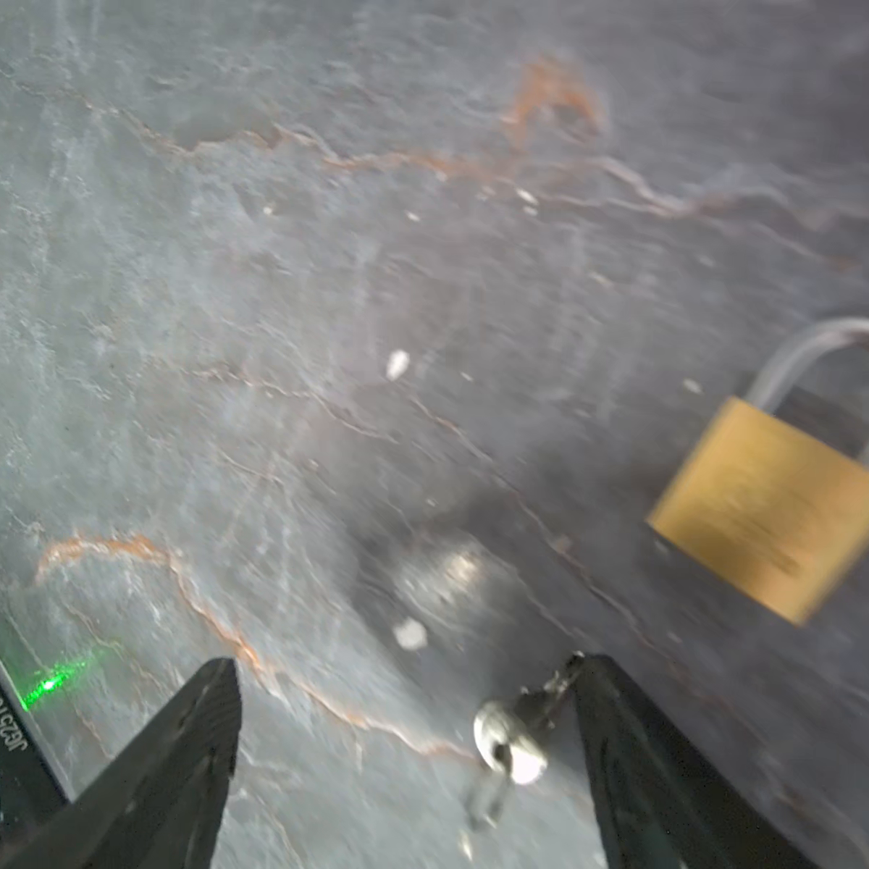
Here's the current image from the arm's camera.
**For alignment with the small silver key at (505, 739), how should the TCP move sideways and vertically in the tool frame? In cm, please. Use signs: + is right and up.**
[2.2, -2.0]

**For alignment with the shut brass padlock at (775, 501), how should the TCP move sideways and vertically in the tool frame? In cm, please. Count right and up as positive.**
[5.7, 4.3]

